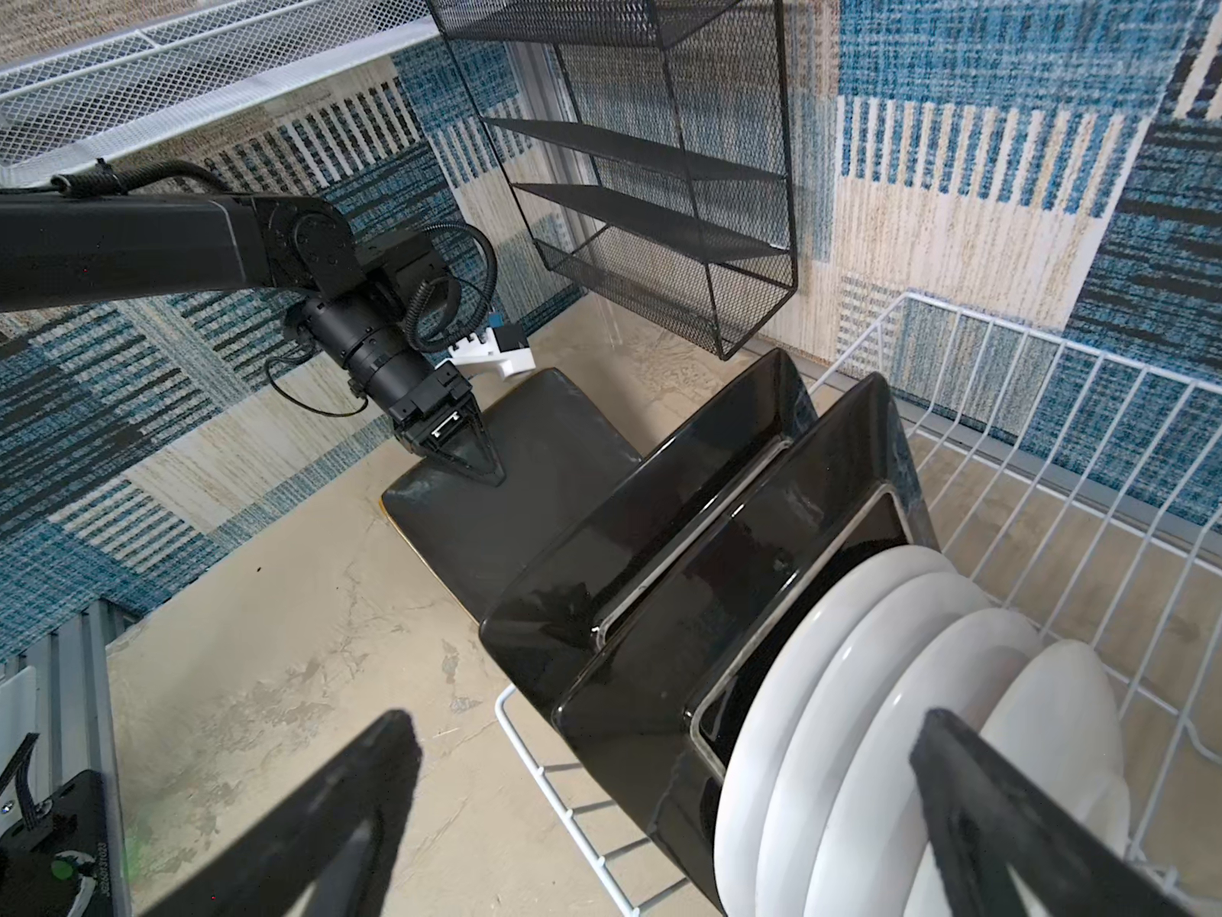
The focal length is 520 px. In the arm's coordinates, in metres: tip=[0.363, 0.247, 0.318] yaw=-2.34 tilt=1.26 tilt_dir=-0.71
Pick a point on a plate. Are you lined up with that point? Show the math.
Plate: at (968, 666)
Where the gripper would land if it went straight down: (735, 882)
Offset right in the picture ≈ 0.103 m
Offset up in the picture ≈ 0.056 m
Picture right, in the arm's axes = (cos(yaw), sin(yaw)) = (cos(-2.34), sin(-2.34)) = (-0.696, -0.718)
Picture up, in the arm's axes = (-sin(yaw), cos(yaw)) = (0.718, -0.696)
Move = offset right · picture right + offset up · picture up = 0.103 · (-0.696, -0.718) + 0.056 · (0.718, -0.696) = (-0.031, -0.113) m
Target = tip + move = (0.363, 0.247) + (-0.031, -0.113) = (0.332, 0.134) m
Length of the move = √((-0.031)² + (-0.113)²) = 0.117 m
Lined up (within 0.02 m)? 0.117 ≥ 0.02, so no
